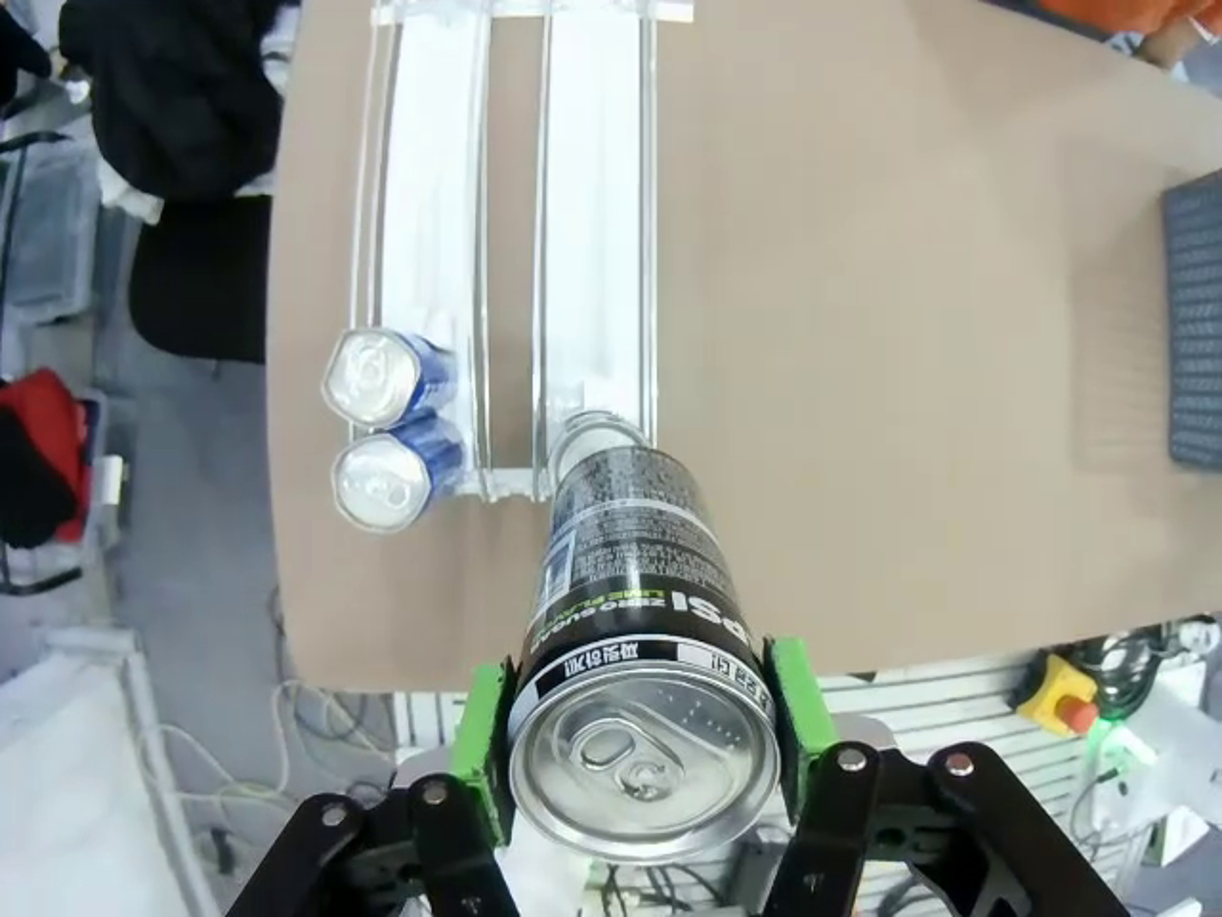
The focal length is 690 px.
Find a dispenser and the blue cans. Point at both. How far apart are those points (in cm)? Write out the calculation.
Dispenser: at (592, 270), depth ≈ 47.0 cm
Blue cans: at (392, 482), depth ≈ 34.3 cm
Gap across the image ≈ 17.6 cm
Depth gap = 47.0 - 34.3 = 12.7 cm
Distance = sqrt(gap across the image^2 + depth gap^2) = sqrt(17.6^2 + 12.7^2) = 21.7 cm
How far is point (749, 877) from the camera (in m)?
0.65
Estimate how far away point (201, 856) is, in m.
1.45
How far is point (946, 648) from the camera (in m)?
0.53
